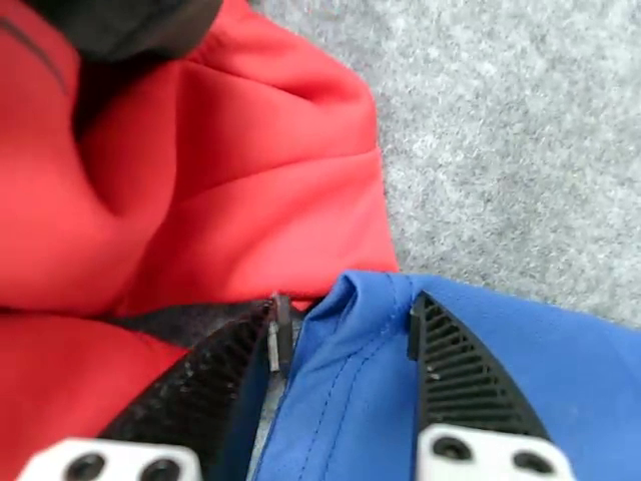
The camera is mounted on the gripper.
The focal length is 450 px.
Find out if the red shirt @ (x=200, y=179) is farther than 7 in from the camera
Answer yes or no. No
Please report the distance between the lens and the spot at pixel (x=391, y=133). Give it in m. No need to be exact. About 0.14 m
